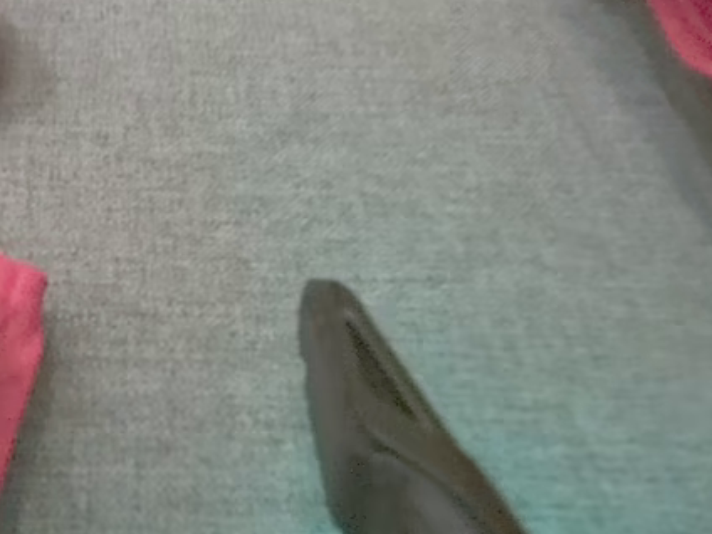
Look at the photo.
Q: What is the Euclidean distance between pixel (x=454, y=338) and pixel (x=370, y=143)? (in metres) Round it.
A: 0.04 meters
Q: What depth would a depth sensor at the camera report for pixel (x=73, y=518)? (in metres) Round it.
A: 0.10 meters
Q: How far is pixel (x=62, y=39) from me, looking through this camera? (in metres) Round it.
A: 0.15 meters
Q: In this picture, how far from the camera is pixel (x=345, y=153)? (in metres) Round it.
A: 0.14 meters
